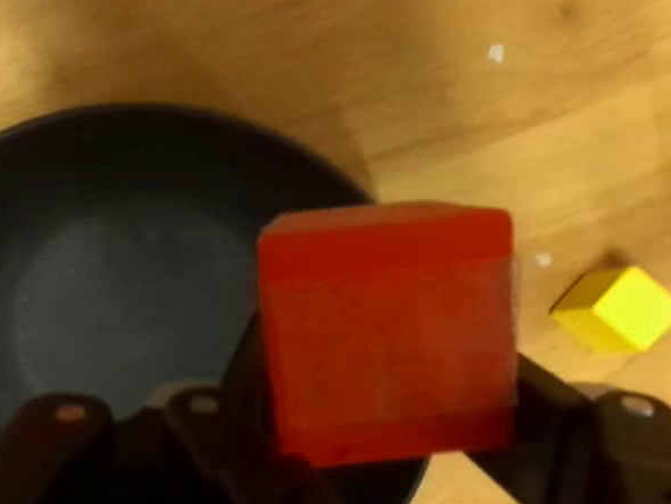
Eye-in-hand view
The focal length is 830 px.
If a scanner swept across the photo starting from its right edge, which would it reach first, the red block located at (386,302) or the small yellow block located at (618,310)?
The small yellow block.
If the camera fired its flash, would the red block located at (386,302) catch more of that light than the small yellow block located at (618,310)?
Yes.
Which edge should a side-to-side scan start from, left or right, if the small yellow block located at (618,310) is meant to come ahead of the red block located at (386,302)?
Right.
